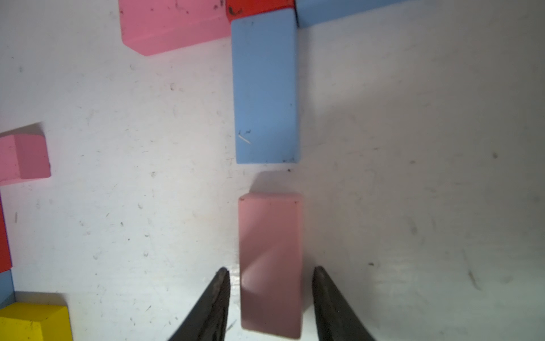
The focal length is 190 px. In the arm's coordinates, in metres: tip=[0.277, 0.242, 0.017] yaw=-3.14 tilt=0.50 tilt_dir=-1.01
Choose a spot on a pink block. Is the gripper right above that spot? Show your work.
Pink block: pixel (269, 307)
Going straight down, the gripper lands at: (272, 277)
Error right in the image ~ 0.003 m
Error up in the image ~ -0.004 m
Image right, in the arm's axes = (cos(yaw), sin(yaw)) = (cos(-3.14), sin(-3.14)) = (-1.000, -0.002)
Image up, in the arm's axes = (-sin(yaw), cos(yaw)) = (0.002, -1.000)
Move = error right * image right + error up * image up = 0.003 * (-1.000, -0.002) + (-0.004) * (0.002, -1.000) = (-0.003, 0.004) m
New position = tip + move = (0.277, 0.242) + (-0.003, 0.004) = (0.274, 0.246) m
Length of the move = sqrt((-0.003)**2 + 0.004**2) = 0.005 m
Lined up (within 0.02 m)? 0.005 < 0.02, so yes
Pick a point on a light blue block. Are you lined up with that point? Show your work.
Light blue block: pixel (264, 34)
Going straight down, the gripper lands at: (272, 277)
Error right in the image ~ -0.002 m
Error up in the image ~ 0.105 m
Image right, in the arm's axes = (cos(yaw), sin(yaw)) = (cos(-3.14), sin(-3.14)) = (-1.000, -0.002)
Image up, in the arm's axes = (-sin(yaw), cos(yaw)) = (0.002, -1.000)
Move = error right * image right + error up * image up = -0.002 * (-1.000, -0.002) + 0.105 * (0.002, -1.000) = (0.002, -0.105) m
New position = tip + move = (0.277, 0.242) + (0.002, -0.105) = (0.279, 0.137) m
Length of the move = sqrt(0.002**2 + (-0.105)**2) = 0.105 m
Lined up (within 0.02 m)? 0.105 >= 0.02, so no
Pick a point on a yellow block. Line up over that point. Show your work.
Yellow block: pixel (50, 329)
Going straight down, the gripper lands at: (272, 277)
Error right in the image ~ -0.156 m
Error up in the image ~ -0.056 m
Image right, in the arm's axes = (cos(yaw), sin(yaw)) = (cos(-3.14), sin(-3.14)) = (-1.000, -0.002)
Image up, in the arm's axes = (-sin(yaw), cos(yaw)) = (0.002, -1.000)
Move = error right * image right + error up * image up = -0.156 * (-1.000, -0.002) + (-0.056) * (0.002, -1.000) = (0.156, 0.056) m
New position = tip + move = (0.277, 0.242) + (0.156, 0.056) = (0.433, 0.298) m
Length of the move = sqrt(0.156**2 + 0.056**2) = 0.166 m
Already lined up (within 0.02 m)? 0.166 >= 0.02, so no
